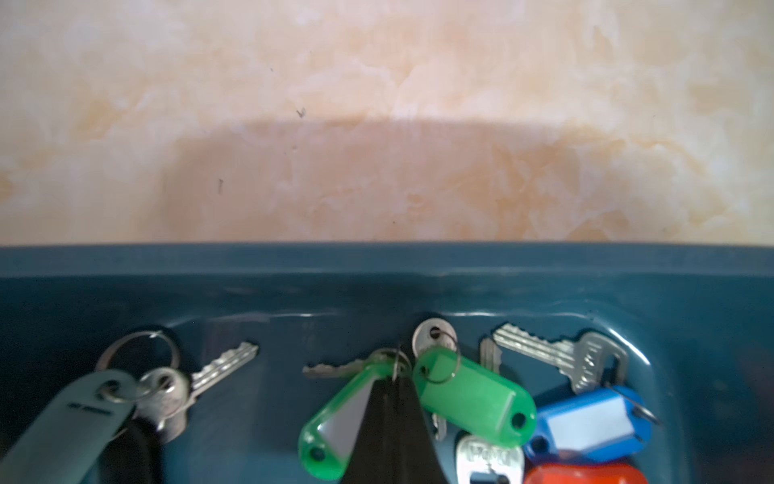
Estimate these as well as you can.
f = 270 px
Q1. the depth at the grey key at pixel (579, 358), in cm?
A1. 10.8 cm

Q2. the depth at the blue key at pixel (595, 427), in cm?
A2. 10.2 cm

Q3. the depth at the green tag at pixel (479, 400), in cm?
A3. 10.1 cm

